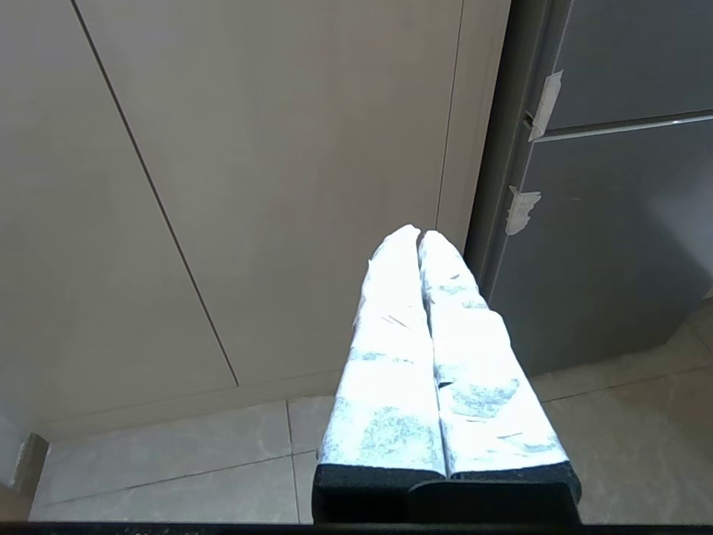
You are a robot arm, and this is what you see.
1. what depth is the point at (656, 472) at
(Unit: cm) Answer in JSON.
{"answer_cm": 112}
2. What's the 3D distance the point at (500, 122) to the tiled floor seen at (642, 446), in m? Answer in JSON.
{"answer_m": 0.89}
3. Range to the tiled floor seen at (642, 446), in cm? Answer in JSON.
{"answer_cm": 116}
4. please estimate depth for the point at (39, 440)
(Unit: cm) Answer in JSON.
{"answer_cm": 113}
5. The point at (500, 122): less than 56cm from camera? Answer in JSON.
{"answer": false}
